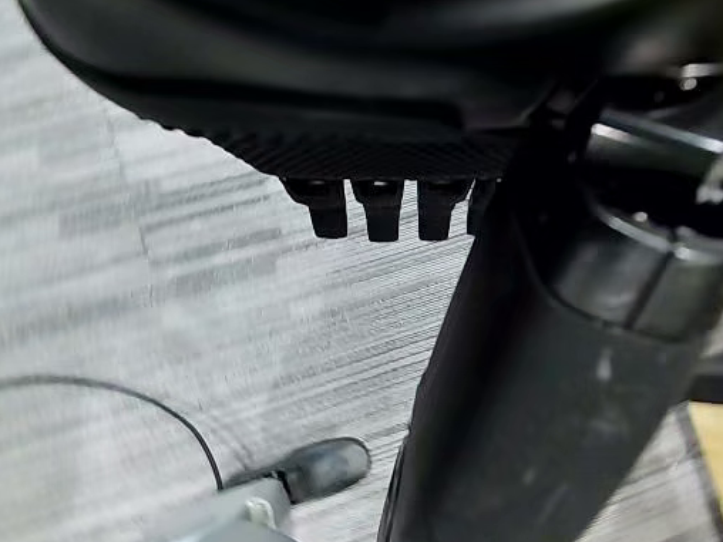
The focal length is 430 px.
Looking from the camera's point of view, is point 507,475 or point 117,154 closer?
point 507,475

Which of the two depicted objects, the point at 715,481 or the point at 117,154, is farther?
the point at 117,154

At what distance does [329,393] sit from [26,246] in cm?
45.6

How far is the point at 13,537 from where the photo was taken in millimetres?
565

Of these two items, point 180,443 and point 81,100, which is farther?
point 81,100

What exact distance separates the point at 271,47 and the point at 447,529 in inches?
3.00

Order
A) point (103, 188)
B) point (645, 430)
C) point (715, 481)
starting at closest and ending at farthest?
point (645, 430) → point (715, 481) → point (103, 188)

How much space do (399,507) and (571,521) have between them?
0.103 feet

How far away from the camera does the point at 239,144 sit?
7.7 cm

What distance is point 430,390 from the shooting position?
0.070 meters

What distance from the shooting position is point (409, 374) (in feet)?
1.963

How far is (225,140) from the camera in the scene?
75 millimetres

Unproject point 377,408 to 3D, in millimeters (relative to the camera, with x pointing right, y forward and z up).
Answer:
(23, 589, -192)

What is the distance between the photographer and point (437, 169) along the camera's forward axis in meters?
0.081

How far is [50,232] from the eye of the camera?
0.654 m

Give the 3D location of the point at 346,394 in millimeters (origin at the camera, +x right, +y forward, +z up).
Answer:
(-20, 594, -172)

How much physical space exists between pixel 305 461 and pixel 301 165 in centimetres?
55.6

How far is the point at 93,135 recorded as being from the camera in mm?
686

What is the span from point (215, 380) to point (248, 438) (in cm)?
9.0

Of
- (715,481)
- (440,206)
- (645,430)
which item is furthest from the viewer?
(715,481)

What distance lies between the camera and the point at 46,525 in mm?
568

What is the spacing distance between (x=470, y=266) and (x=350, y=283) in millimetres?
565

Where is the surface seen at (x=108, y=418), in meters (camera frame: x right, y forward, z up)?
(-0.325, 0.596, -0.194)
